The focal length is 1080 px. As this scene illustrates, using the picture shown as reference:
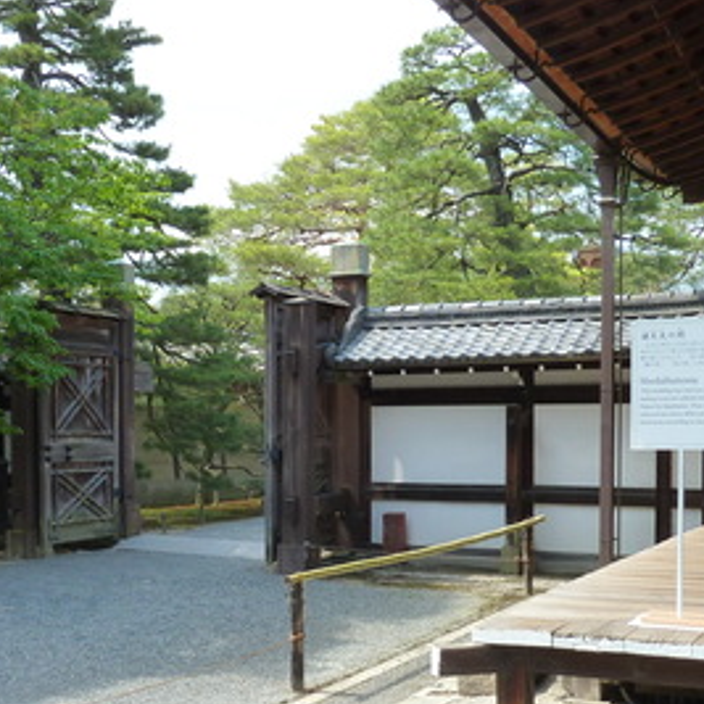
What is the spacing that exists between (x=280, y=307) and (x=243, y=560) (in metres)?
3.11

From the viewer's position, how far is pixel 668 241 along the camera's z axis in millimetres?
19469

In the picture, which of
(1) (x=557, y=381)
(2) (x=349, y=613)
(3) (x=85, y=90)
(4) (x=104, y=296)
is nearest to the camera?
(2) (x=349, y=613)

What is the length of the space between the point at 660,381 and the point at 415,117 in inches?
560

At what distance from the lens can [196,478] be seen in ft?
64.0

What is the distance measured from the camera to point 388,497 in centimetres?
1246

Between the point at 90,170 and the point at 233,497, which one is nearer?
the point at 90,170

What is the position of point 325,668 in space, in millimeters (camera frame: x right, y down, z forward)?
(-174, 2110, 7053)

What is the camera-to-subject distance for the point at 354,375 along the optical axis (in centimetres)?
1254

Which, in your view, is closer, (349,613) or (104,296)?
(349,613)

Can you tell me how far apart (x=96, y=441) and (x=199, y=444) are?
454cm

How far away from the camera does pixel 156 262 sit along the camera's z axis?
58.6 feet

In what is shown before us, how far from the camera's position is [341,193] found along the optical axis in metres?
22.3

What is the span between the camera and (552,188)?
64.1 feet

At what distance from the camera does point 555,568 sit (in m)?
11.5

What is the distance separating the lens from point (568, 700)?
19.9 feet

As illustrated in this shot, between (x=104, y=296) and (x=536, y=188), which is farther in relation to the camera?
(x=536, y=188)

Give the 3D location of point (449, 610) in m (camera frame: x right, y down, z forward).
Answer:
(0.86, 2.27, 9.42)

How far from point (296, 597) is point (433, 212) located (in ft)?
43.8

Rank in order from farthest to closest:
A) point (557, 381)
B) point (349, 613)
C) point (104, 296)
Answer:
point (104, 296) → point (557, 381) → point (349, 613)

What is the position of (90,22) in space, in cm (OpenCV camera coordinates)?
(-428, -532, 1810)

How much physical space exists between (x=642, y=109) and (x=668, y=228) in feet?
43.3

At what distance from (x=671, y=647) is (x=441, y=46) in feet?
51.8
